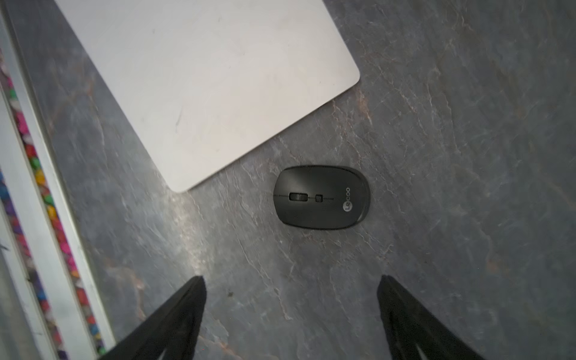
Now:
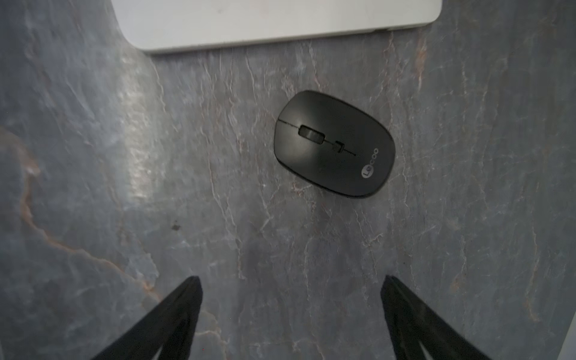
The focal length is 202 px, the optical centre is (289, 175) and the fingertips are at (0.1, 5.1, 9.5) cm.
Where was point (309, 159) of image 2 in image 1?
[303, 213]
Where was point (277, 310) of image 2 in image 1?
[327, 338]
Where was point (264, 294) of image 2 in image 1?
[310, 327]
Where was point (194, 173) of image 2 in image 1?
[231, 251]
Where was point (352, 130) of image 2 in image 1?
[324, 183]
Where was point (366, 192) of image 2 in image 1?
[353, 221]
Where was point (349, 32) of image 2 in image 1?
[301, 118]
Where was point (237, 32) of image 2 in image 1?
[230, 156]
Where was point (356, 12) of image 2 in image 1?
[300, 106]
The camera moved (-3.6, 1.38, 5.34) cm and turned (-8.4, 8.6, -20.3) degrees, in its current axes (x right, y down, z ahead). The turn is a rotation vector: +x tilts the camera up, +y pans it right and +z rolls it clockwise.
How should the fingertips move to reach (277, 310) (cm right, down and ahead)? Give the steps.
In image 1: (327, 338)
Lens distortion: small, but non-square pixels can throw off triangulation
Depth by eye ≈ 18.2 cm
Right of the camera ≈ -1.0 cm
Down from the camera ≈ 11.4 cm
From the fingertips = (right, down, depth) − fingertips = (-1.0, 11.4, 18.2) − (0.1, 5.1, 9.5) = (-1.1, 6.3, 8.7) cm
Between the fingers? no
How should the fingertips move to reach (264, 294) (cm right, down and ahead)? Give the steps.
In image 1: (310, 327)
Lens distortion: small, but non-square pixels can throw off triangulation
Depth by eye ≈ 17.4 cm
Right of the camera ≈ -2.2 cm
Down from the camera ≈ 9.6 cm
From the fingertips = (right, down, depth) − fingertips = (-2.2, 9.6, 17.4) − (0.1, 5.1, 9.5) = (-2.3, 4.5, 7.9) cm
Between the fingers? no
